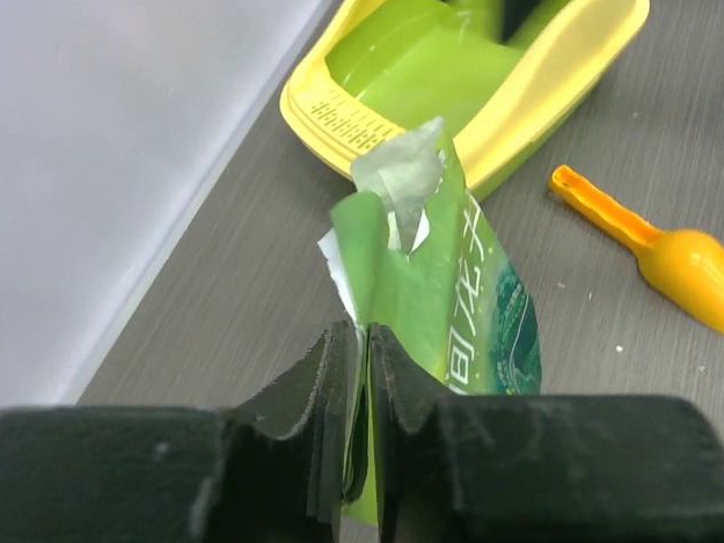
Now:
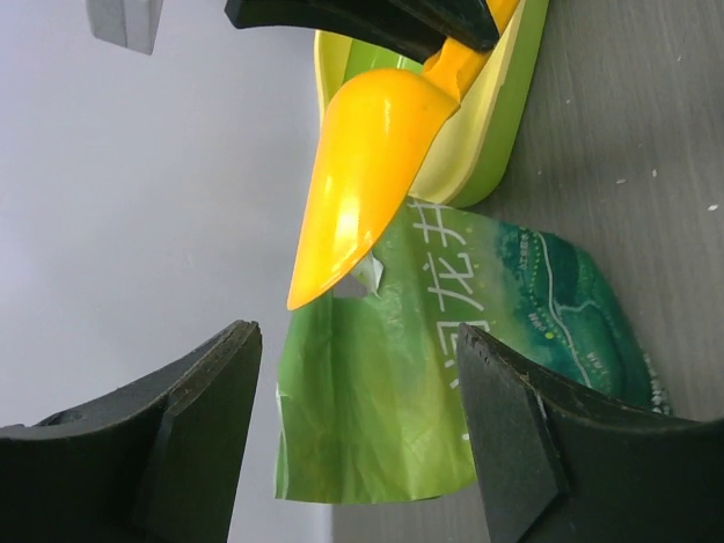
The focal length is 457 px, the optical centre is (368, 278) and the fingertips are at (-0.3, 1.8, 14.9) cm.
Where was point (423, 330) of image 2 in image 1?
[442, 325]
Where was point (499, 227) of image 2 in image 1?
[507, 265]
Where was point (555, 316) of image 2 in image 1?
[512, 376]
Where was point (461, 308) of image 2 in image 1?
[463, 323]
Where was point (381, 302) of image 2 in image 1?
[410, 269]
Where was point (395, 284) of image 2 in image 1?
[429, 260]
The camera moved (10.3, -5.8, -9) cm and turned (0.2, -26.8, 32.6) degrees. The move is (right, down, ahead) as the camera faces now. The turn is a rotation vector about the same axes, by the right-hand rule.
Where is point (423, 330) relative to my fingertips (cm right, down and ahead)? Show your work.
Same point in image 1: (442, 325)
Lens distortion: small
With the camera's turn undone = (442, 325) rotated by (-0.2, 26.8, -32.6) degrees = (706, 210)
Disparity in x = 706 - 423 = 283 px
Pixels from centre = 706 - 368 = 338 px
Depth = (focal length * move right - pixels from centre * move ahead) / disparity = (457 * 10.3 - 338 * (-9)) / 283 = (4707.1 - (-3042)) / 283 = 7749.1 / 283 = 27.4 cm
Right of the camera = (x - centre x) * depth / focal length = (423 - 368) * 27.4 / 457 = 3.3 cm
Down from the camera = (y - centre y) * depth / focal length = (330 - 278) * 27.4 / 457 = 3.1 cm
From the fingertips = (right, down, depth) - fingertips = (3.3, 3.1, 27.4) - (-0.3, 1.8, 14.9) = (3.6, 1.3, 12.5) cm
Is that point where the fingertips would close? no
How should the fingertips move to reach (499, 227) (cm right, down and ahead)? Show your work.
Same point in image 1: (507, 265)
Lens distortion: small
With the camera's turn undone = (507, 265) rotated by (-0.2, 26.8, -32.6) degrees = (747, 96)
Disparity in x = 747 - 499 = 248 px
Pixels from centre = 747 - 368 = 379 px
Depth = (focal length * move right - pixels from centre * move ahead) / disparity = (457 * 10.3 - 379 * (-9)) / 248 = (4707.1 - (-3411)) / 248 = 8118.1 / 248 = 32.7 cm
Right of the camera = (x - centre x) * depth / focal length = (499 - 368) * 32.7 / 457 = 9.4 cm
Down from the camera = (y - centre y) * depth / focal length = (227 - 278) * 32.7 / 457 = -3.6 cm
From the fingertips = (right, down, depth) - fingertips = (9.4, -3.6, 32.7) - (-0.3, 1.8, 14.9) = (9.7, -5.4, 17.8) cm
Is that point where the fingertips would close? no
